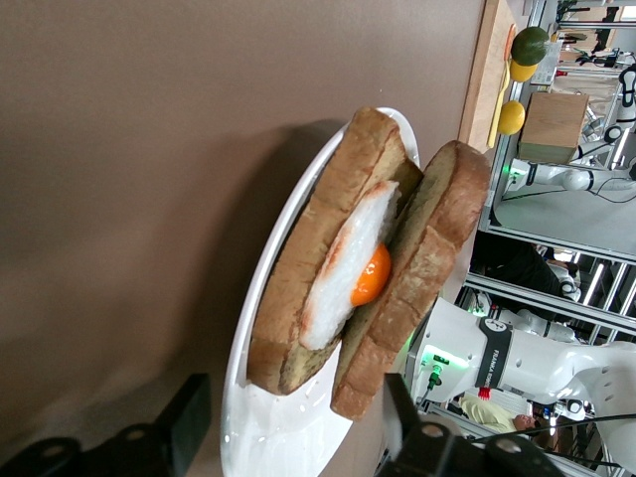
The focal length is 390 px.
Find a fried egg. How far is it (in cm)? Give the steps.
Pixel: (370, 274)
Edge pixels: (315, 349), (397, 184)
Apparent size = sqrt((397 - 315)^2 + (349 - 184)^2) = 184 px
Physical size: about 8.5 cm
Distance = focal length * physical size / apparent size = 390 * 8.5 / 184 = 18.0 cm
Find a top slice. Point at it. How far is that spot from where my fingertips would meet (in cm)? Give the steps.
Where the fingertips would meet: pixel (297, 388), depth: about 16.4 cm
Top slice: pixel (437, 229), depth: about 16.2 cm
Ahead = object depth - fingertip depth = 16.2 - 16.4 = -0.2 cm
Right of the fingertips: about 5.9 cm
Down from the fingertips: about -6.8 cm
Total distance = sqrt(ahead^2 + right^2 + down^2) = sqrt((-0.2)^2 + 5.9^2 + (-6.8)^2) = 9.0 cm
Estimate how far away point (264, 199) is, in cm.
17.7
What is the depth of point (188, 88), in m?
0.124
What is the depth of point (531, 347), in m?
0.650
